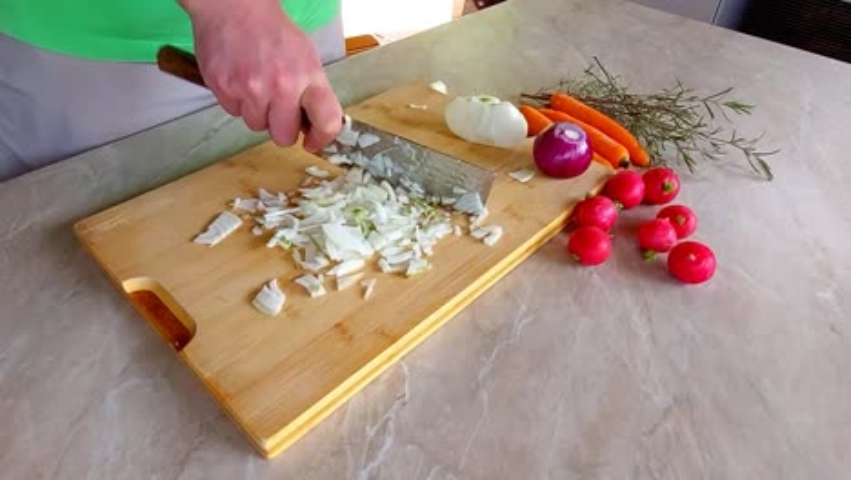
Question: Length of the kitchen knife (longest side)?
Answer: approx. 295 mm

Question: How wide does the red onion at column 562, row 150 measure?
Answer: approx. 50 mm

Question: Can you estimate how long the knife handle at column 191, row 70 is?
Answer: approx. 131 mm

Question: How long does the rosemary sprig at column 668, row 119 measure from end to end?
Answer: approx. 256 mm

Question: If I'm looking through this camera, how far away is the kitchen knife?
Answer: approx. 745 mm

Question: Estimate the rosemary sprig at column 668, row 119's real width, not how big it looks in the image.
Answer: approx. 85 mm

